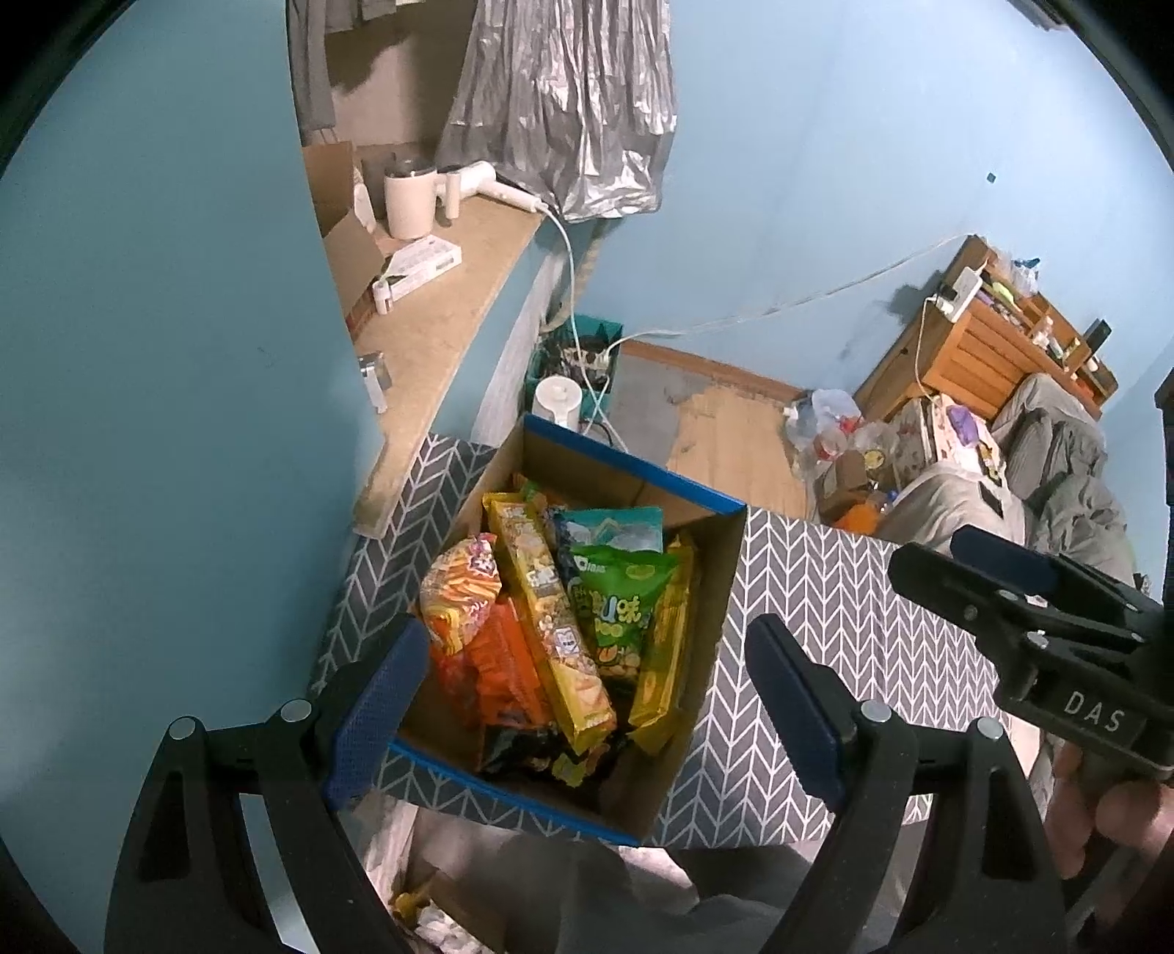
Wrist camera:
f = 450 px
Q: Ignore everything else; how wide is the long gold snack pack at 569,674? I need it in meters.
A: Approximately 0.04 m.
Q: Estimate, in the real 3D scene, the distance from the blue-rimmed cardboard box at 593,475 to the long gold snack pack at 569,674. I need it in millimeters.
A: Approximately 198 mm.
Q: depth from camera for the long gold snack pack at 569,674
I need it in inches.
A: Approximately 12 in.
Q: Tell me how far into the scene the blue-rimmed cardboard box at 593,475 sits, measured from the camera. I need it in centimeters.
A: Approximately 44 cm.
